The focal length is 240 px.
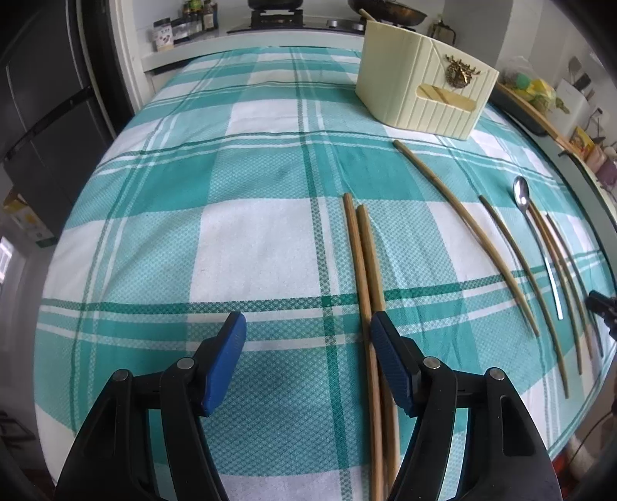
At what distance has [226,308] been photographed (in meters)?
0.12

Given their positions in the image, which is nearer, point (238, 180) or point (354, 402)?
point (354, 402)

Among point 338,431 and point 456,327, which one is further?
point 456,327

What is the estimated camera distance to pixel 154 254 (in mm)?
136

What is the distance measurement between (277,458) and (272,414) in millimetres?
25

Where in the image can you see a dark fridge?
(42, 115)

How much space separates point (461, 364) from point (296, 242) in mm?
130

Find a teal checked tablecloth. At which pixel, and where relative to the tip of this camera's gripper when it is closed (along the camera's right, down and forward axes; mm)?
[254,246], offset (-32, -40, 14)

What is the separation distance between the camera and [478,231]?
16.1 cm

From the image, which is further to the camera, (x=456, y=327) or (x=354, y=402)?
(x=456, y=327)

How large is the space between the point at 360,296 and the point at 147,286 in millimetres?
131

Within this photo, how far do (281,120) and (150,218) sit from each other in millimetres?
165

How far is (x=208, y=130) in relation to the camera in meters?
0.21

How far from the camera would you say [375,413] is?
0.10 m

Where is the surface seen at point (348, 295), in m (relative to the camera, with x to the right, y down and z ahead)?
(0.023, 0.023, 0.131)

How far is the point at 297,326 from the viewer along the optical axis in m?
0.12

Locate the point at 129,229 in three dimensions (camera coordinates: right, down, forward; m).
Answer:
(-0.136, -0.020, 0.146)

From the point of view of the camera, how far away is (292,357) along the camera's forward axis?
0.11 m

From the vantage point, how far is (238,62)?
1.231 feet

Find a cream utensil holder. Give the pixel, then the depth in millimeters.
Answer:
[422, 98], 200 millimeters
